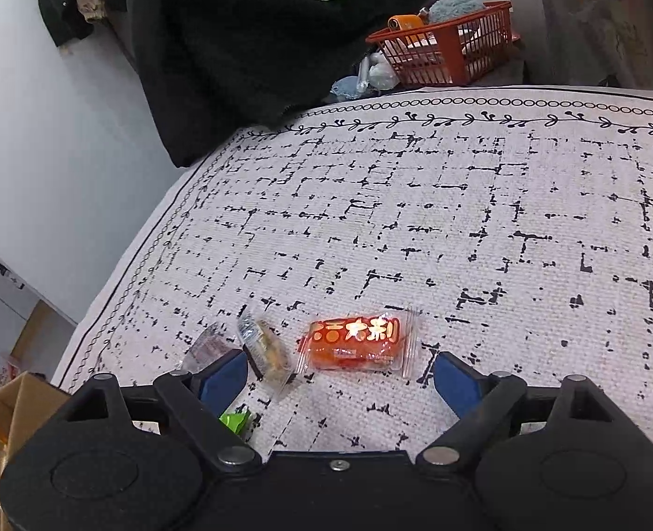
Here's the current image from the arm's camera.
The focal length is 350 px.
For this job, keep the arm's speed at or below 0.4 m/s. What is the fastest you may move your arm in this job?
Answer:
0.4 m/s
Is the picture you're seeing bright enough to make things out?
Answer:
Yes, it is reasonably bright
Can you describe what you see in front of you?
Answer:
Your gripper is open over a white cloth with black markings, with a few small wrapped items between and near its fingers, and a basket and dark fabric at the far edge.
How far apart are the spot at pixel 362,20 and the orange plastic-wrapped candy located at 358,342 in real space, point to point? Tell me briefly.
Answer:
The distance is about 47.7 centimeters.
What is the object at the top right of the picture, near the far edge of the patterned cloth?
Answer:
A red plastic basket
